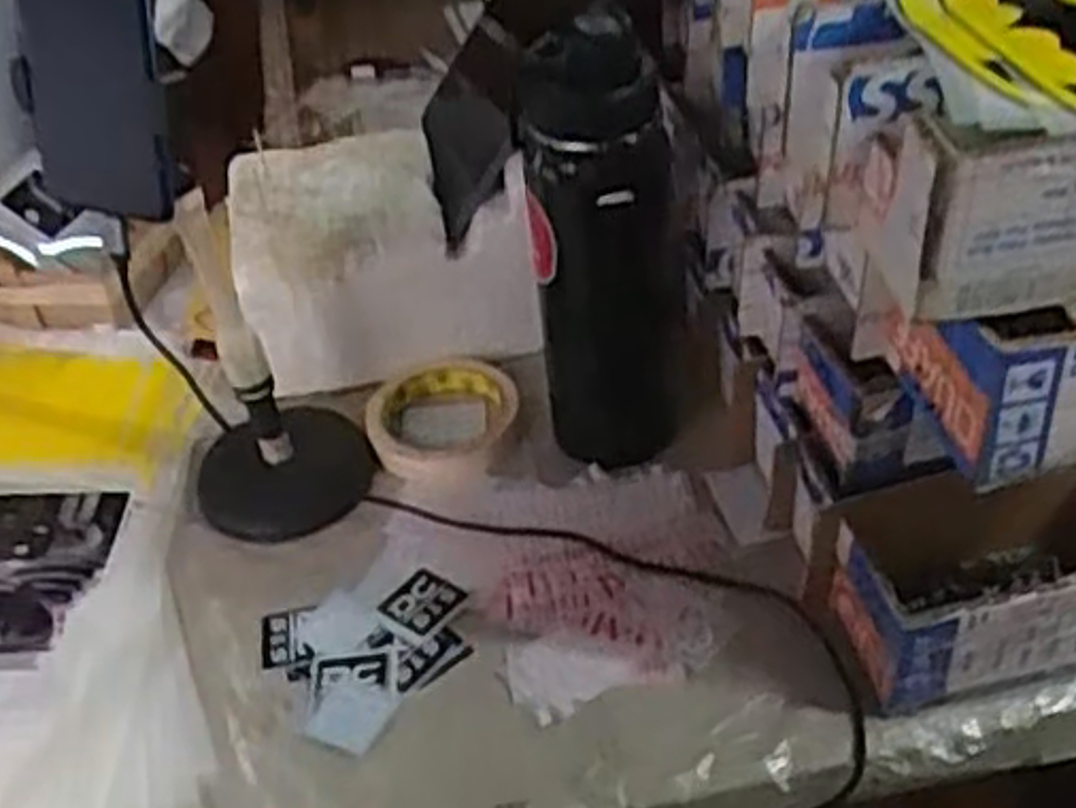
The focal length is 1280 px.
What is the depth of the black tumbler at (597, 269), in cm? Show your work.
Edges: (581, 14), (630, 466)
True span ~ 25.8 cm
Apparent span = sqrt((630 - 581)**2 + (466 - 14)**2) = 455 px
Distance from the camera = focal length * true span / apparent span = 1280 * 25.8 / 455 = 72.6 cm
